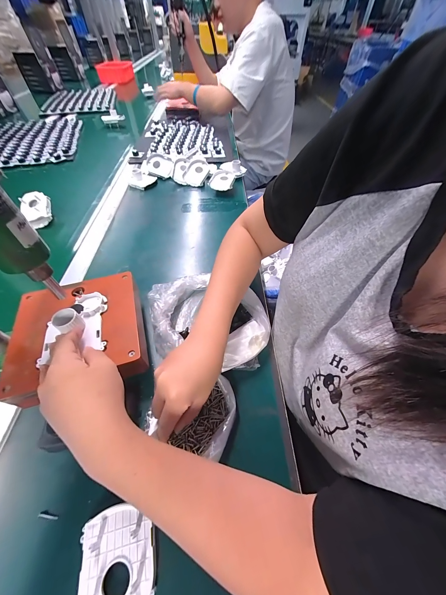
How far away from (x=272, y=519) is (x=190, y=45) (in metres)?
1.436

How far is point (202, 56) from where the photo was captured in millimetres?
1047

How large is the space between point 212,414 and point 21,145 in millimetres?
1101

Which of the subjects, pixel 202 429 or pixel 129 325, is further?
pixel 129 325

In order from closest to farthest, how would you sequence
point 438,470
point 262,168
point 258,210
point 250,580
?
point 438,470, point 250,580, point 258,210, point 262,168

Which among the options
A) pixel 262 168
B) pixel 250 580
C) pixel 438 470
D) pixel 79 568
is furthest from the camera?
pixel 262 168

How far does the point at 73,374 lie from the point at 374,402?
25.5cm

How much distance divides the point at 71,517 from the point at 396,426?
1.043 feet

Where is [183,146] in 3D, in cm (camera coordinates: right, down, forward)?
(-14.2, -54.6, 79.4)

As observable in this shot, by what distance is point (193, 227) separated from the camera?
1.752ft

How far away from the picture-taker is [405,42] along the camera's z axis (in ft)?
4.111

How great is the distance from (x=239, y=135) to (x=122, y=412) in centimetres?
122.5

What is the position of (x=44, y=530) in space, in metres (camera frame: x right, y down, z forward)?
(-0.179, 0.234, 0.220)

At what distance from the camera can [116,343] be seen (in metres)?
0.276

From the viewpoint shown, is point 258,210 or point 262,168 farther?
point 262,168

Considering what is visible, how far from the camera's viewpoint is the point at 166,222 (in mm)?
549

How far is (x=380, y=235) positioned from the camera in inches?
7.49

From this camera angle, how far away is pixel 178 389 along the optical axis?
8.68 inches

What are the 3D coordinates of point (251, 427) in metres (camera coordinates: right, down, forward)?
(0.037, 0.166, 0.280)

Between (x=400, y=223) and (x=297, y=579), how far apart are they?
0.281 m

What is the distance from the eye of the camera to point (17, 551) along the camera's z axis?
211 mm

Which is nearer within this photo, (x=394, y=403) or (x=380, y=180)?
(x=394, y=403)

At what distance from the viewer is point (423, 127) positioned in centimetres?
16.1
